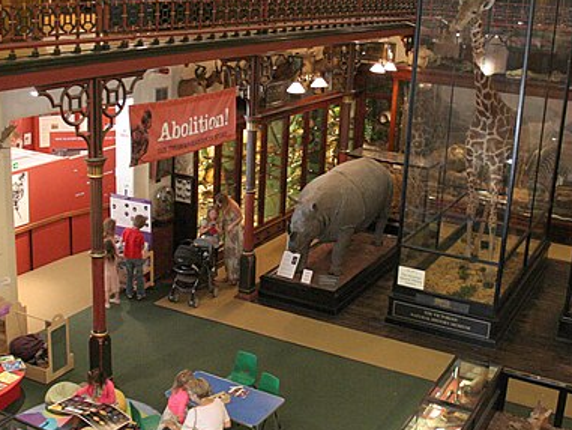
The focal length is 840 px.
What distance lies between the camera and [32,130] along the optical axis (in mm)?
16482

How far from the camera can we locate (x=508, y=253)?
42.1ft

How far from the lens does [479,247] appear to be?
1254 centimetres

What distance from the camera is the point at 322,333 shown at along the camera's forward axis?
42.2 ft

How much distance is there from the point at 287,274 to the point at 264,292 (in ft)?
1.65

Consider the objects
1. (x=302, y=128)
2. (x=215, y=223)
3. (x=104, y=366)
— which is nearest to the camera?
(x=104, y=366)

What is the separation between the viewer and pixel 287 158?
57.6 feet

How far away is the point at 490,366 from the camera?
9.83 metres

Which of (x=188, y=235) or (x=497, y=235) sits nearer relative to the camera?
(x=497, y=235)

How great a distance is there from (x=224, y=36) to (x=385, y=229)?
6667 millimetres

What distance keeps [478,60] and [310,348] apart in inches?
187

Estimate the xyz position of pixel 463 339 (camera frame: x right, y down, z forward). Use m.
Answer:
(2.65, 1.85, 12.72)

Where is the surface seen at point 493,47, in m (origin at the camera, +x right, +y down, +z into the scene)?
(2.90, -2.34, 11.76)

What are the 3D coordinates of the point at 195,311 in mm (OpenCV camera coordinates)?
(-1434, 1538, 13375)

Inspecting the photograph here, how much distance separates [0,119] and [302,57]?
305 inches

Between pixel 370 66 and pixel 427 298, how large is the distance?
8.92 meters

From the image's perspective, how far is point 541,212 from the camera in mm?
15298

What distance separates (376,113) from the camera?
21017 millimetres

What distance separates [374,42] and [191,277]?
912 cm

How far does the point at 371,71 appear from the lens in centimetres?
1875

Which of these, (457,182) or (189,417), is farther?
(457,182)

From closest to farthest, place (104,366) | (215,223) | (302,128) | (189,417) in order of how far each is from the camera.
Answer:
(189,417)
(104,366)
(215,223)
(302,128)
